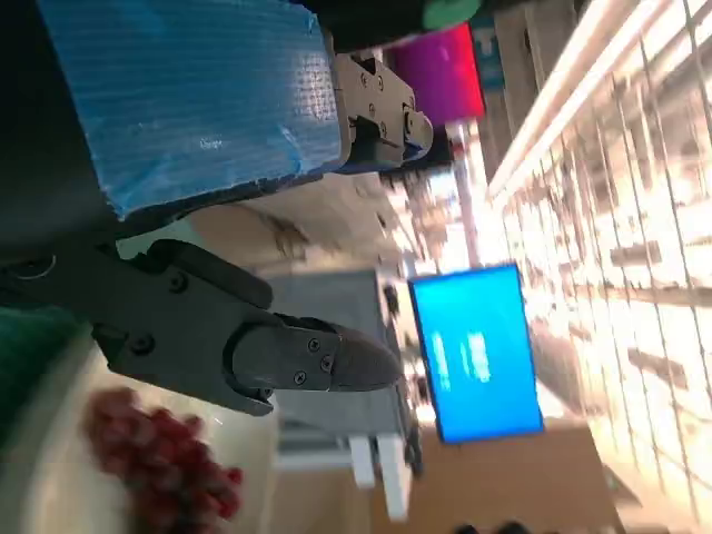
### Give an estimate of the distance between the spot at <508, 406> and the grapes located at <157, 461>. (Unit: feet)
4.3 feet

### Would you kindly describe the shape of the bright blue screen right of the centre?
Rectangular, slightly tilted

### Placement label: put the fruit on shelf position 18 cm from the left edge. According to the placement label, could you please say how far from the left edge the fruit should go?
18 cm

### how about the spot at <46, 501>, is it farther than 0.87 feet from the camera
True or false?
false

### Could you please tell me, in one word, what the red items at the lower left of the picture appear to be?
Grapes

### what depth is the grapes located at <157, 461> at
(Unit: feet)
0.9 feet

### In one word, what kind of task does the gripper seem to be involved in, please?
Manipulation

